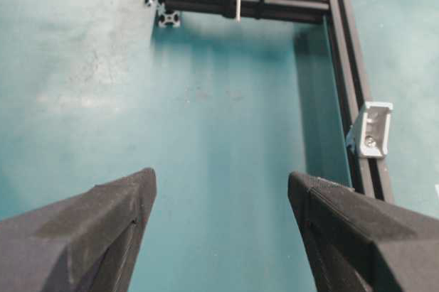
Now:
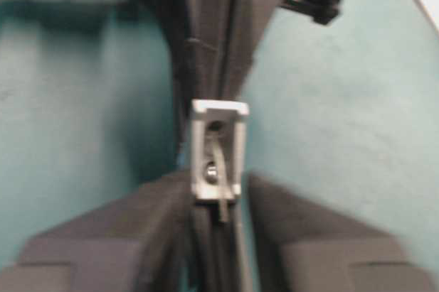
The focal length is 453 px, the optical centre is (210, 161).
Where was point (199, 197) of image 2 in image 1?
[363, 154]
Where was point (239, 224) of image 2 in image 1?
[386, 169]
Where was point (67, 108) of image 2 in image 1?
[274, 107]
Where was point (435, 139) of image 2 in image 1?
out of view
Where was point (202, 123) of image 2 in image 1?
[366, 114]
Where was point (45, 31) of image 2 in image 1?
[253, 60]
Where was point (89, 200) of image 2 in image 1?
[293, 158]
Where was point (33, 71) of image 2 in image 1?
[251, 85]
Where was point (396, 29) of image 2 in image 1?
out of view
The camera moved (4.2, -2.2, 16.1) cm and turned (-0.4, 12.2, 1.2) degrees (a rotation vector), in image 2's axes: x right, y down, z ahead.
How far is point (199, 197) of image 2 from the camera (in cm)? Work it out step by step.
Match in image 1: (363, 154)
Lens distortion: small
Without the rotation = (363, 154) rotated by (0.4, -12.2, -1.2) degrees = (261, 149)
Shift in x = 261 - 199 = 62 px
Pixels from centre = 261 - 210 = 51 px
Depth = (focal length * move right - pixels from centre * move ahead) / shift = (453 * 4.2 - 51 * 16.1) / 62 = (1902.6 - 821.1) / 62 = 1081.5 / 62 = 17.4 cm
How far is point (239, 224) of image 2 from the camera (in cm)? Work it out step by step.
Match in image 1: (386, 169)
Lens distortion: small
Without the rotation = (386, 169) rotated by (0.4, -12.2, -1.2) degrees = (282, 163)
Shift in y = 163 - 224 = -61 px
Pixels from centre = 163 - 161 = 2 px
Depth = (focal length * move down - pixels from centre * move ahead) / shift = (453 * (-2.2) - 2 * 16.1) / (-61) = (-996.6 - 32.2) / (-61) = -1028.8 / (-61) = 16.9 cm
